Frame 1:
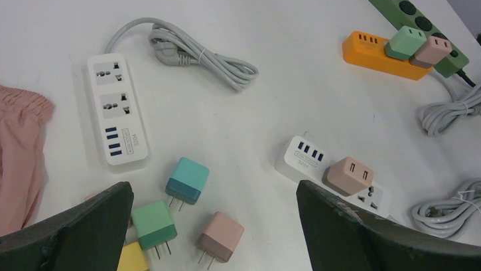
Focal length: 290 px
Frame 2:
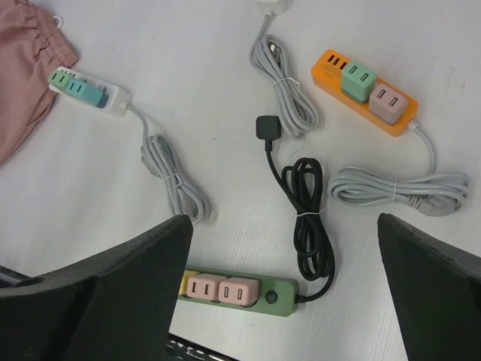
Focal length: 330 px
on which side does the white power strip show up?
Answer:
Left
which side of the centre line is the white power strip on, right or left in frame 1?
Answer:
Left
